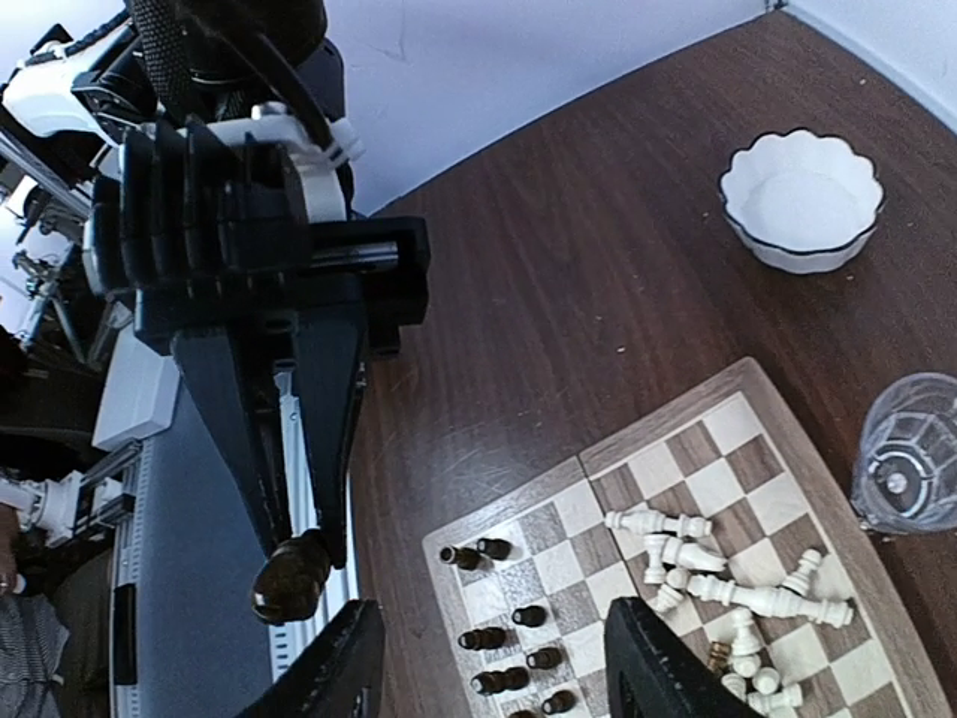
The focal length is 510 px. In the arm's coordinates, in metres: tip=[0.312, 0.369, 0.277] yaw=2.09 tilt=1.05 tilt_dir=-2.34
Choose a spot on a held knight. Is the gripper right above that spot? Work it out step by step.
Held knight: at (292, 576)
Where the gripper would land: (671, 627)
Gap right in the image ≈ -0.049 m
Gap up in the image ≈ 0.011 m
Image right, in the arm's axes = (cos(yaw), sin(yaw)) = (cos(2.09), sin(2.09)) = (-0.496, 0.868)
Image up, in the arm's axes = (-sin(yaw), cos(yaw)) = (-0.868, -0.496)
Move = gap right · image right + gap up · image up = -0.049 · (-0.496, 0.868) + 0.011 · (-0.868, -0.496) = (0.015, -0.048) m
New position = tip + move = (0.312, 0.369) + (0.015, -0.048) = (0.327, 0.321) m
Length of the move = √(0.015² + (-0.048)²) = 0.050 m
Lined up (within 0.02 m)? 0.050 ≥ 0.02, so no
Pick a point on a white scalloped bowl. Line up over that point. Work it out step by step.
White scalloped bowl: at (800, 202)
Where the gripper would land: (671, 627)
Gap right in the image ≈ 0.182 m
Gap up in the image ≈ 0.301 m
Image right, in the arm's axes = (cos(yaw), sin(yaw)) = (cos(2.09), sin(2.09)) = (-0.496, 0.868)
Image up, in the arm's axes = (-sin(yaw), cos(yaw)) = (-0.868, -0.496)
Move = gap right · image right + gap up · image up = 0.182 · (-0.496, 0.868) + 0.301 · (-0.868, -0.496) = (-0.352, 0.009) m
New position = tip + move = (0.312, 0.369) + (-0.352, 0.009) = (-0.040, 0.378) m
Length of the move = √((-0.352)² + 0.009²) = 0.352 m
Lined up before moving (within 0.02 m)? 0.352 ≥ 0.02, so no
